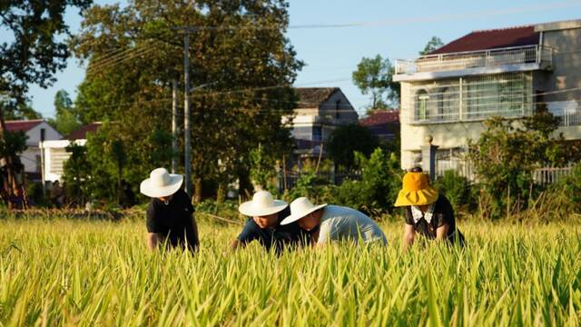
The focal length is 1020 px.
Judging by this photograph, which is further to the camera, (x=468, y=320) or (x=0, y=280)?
(x=0, y=280)

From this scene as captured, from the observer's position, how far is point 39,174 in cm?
6331

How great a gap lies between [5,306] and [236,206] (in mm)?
18301

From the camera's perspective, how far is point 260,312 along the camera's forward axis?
11.3 feet

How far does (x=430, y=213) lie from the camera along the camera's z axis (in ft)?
27.3

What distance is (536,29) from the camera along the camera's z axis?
127ft

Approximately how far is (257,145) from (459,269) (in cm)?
3302

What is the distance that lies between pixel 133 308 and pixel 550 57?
118 ft

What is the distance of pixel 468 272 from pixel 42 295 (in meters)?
2.23

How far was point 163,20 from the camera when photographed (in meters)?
40.5

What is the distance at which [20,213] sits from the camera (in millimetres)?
18688

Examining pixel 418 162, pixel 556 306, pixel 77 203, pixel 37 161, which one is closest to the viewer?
pixel 556 306

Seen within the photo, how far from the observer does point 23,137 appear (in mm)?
29781

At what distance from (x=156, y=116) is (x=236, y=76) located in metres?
3.37

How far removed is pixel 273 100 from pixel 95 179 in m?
7.71

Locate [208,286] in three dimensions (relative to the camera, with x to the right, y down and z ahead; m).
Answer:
(-0.36, 0.53, 4.44)

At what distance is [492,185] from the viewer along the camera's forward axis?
19.1m

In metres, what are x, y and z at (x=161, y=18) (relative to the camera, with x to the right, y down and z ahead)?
(-5.13, -5.74, 40.53)

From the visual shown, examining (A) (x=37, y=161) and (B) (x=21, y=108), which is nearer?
(B) (x=21, y=108)

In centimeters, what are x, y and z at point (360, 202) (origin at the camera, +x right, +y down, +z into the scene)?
(139, 76, 2027)

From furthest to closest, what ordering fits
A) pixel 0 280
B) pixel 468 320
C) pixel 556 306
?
pixel 0 280, pixel 556 306, pixel 468 320

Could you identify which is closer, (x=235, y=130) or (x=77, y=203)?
(x=77, y=203)

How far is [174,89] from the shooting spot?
3681 centimetres
